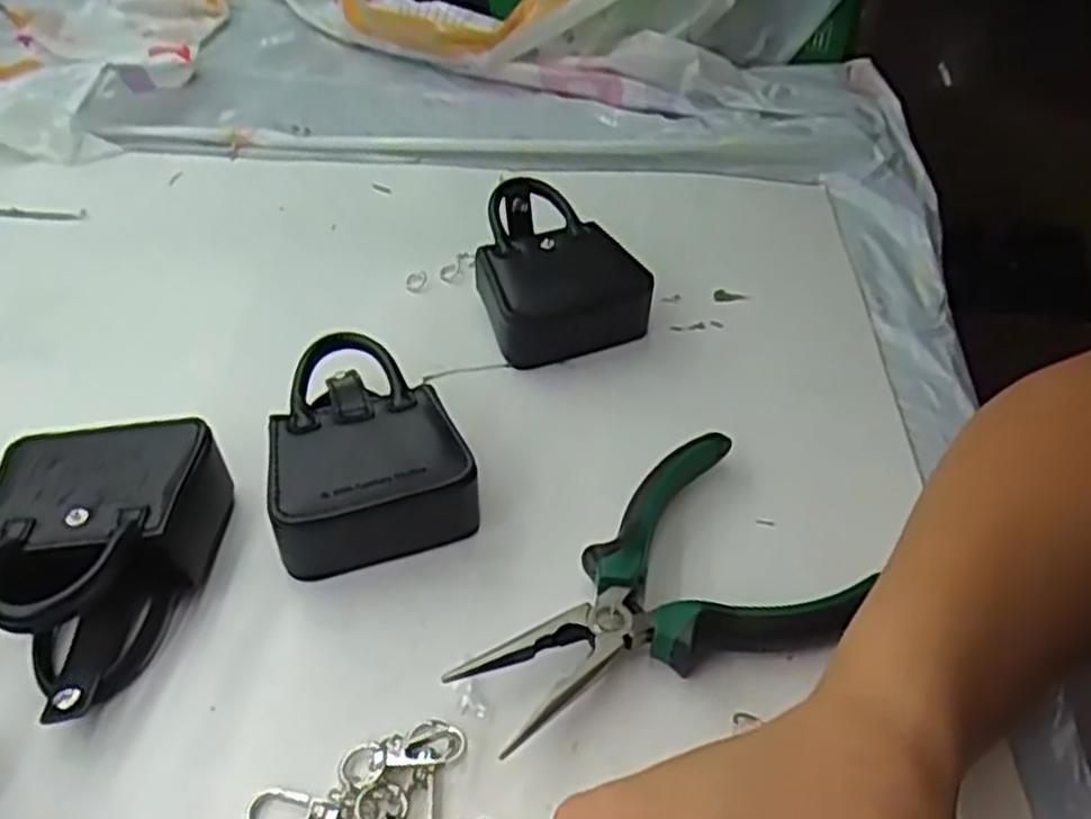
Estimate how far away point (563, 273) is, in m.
0.42
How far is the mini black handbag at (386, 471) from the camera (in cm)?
35.6
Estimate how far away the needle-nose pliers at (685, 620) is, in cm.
31.1
